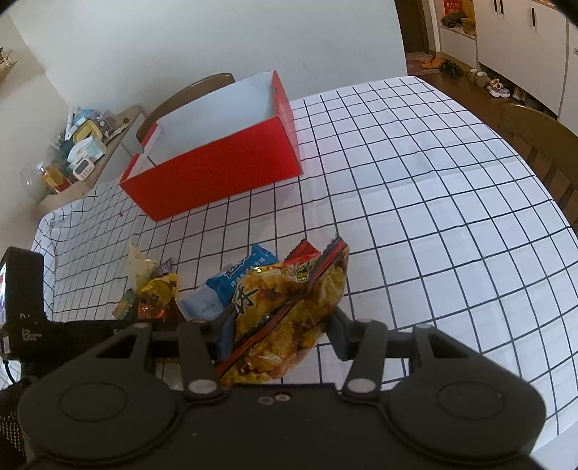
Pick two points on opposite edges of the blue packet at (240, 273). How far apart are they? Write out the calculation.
Physical size ≈ 7.2 cm
Opposite edges: (216, 292), (269, 251)
Size in the image = √((269 − 216)² + (292 − 251)²) = 67 px
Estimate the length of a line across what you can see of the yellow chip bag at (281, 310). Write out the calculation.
Physical size ≈ 4.8 cm
Opposite edges: (236, 288), (323, 332)
Size in the image = √((323 − 236)² + (332 − 288)²) = 97 px
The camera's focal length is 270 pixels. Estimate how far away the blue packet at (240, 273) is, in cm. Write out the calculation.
Depth = focal length × physical size ÷ size in the image = 270 × 7.2 ÷ 67 = 29.0 cm
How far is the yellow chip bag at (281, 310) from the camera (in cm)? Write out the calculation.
Depth = focal length × physical size ÷ size in the image = 270 × 4.8 ÷ 97 = 13.4 cm
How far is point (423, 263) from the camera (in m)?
0.252
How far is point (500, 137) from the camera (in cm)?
30.3
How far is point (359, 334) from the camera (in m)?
0.095
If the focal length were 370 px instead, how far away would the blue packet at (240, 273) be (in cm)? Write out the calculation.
Depth = focal length × physical size ÷ size in the image = 370 × 7.2 ÷ 67 = 39.8 cm
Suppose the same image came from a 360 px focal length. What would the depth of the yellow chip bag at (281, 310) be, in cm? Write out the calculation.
Depth = focal length × physical size ÷ size in the image = 360 × 4.8 ÷ 97 = 17.8 cm
